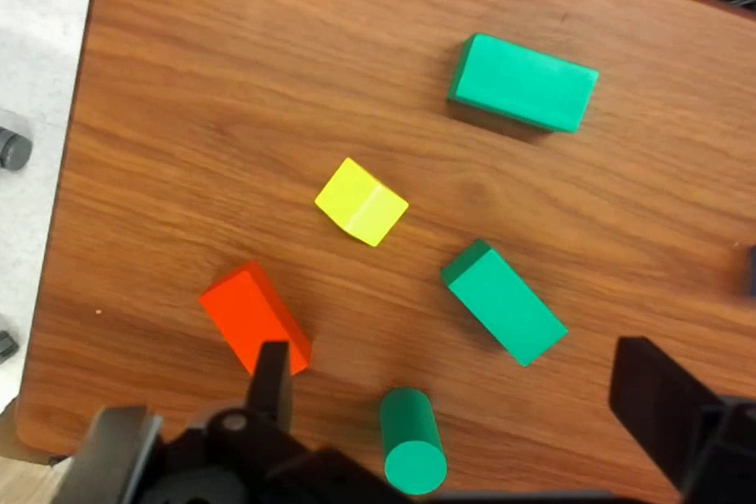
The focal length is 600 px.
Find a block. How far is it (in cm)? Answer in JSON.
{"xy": [514, 82], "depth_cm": 28.2}
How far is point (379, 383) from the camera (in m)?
0.356
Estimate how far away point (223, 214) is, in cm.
33.4
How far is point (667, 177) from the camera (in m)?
0.321
